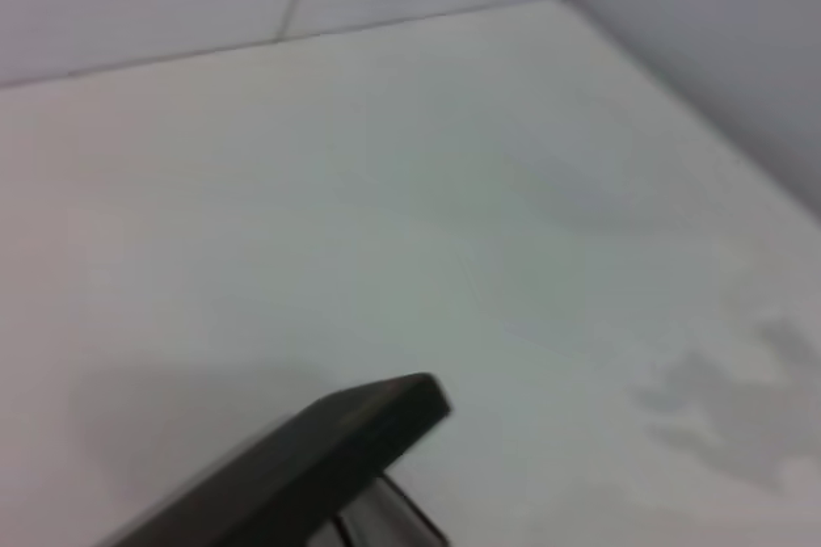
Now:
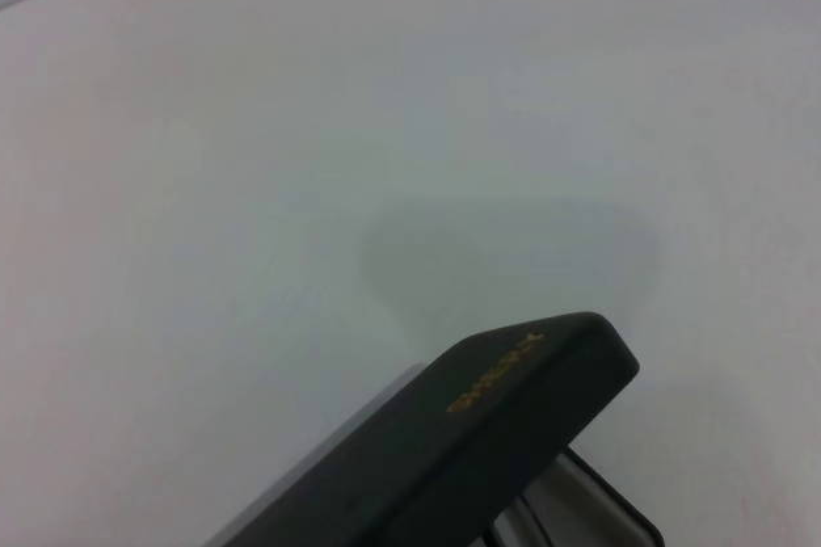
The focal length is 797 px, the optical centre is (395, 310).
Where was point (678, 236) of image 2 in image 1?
[465, 352]
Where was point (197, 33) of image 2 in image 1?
[122, 146]
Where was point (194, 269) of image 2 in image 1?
[113, 322]
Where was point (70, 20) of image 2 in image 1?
[17, 115]
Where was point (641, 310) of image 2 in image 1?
hidden
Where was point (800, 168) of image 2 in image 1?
[542, 320]
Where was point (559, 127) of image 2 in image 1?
[389, 265]
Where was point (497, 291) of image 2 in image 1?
[342, 371]
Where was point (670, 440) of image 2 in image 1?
[454, 487]
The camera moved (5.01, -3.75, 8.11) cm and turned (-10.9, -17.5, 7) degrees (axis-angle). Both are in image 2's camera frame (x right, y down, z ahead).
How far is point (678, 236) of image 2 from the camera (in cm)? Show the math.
Match in image 1: (465, 352)
Lens distortion: small
With the camera's turn undone = (465, 352) rotated by (10.9, 17.5, -7) degrees = (723, 170)
Shift in y = 170 - 236 = -66 px
Pixels from centre = 170 - 310 = -140 px
Depth = (focal length * move down - pixels from centre * move ahead) / shift = (797 * (-3.75) - (-140) * 8.11) / (-66) = (-2988.75 - (-1135.4)) / (-66) = -1853.35 / (-66) = 28.1 cm
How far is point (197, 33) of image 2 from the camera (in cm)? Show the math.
Match in image 1: (122, 146)
Lens distortion: small
With the camera's turn undone = (122, 146) rotated by (10.9, 17.5, -7) degrees = (341, 14)
Shift in x = 341 - 197 = 144 px
Pixels from centre = 341 - 395 = -54 px
Depth = (focal length * move right - pixels from centre * move ahead) / shift = (797 * 5.01 - (-54) * 8.11) / 144 = (3992.97 - (-437.94)) / 144 = 4430.91 / 144 = 30.8 cm
